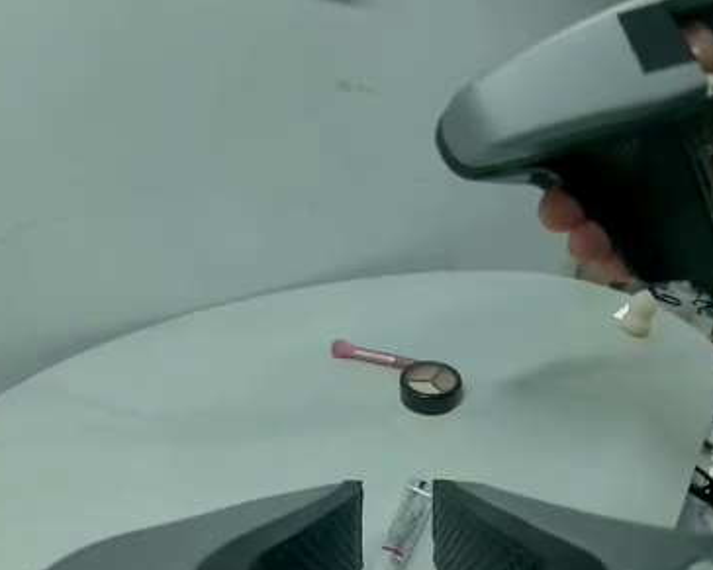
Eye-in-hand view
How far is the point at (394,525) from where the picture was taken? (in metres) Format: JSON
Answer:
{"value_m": 0.123}
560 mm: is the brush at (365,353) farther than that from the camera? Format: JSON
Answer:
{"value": false}
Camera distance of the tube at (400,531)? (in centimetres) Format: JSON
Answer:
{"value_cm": 11.9}
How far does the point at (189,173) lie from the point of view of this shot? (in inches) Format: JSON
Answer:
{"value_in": 15.3}
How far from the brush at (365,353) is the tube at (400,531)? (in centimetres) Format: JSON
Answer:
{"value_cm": 17.1}
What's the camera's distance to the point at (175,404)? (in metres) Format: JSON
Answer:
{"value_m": 0.236}
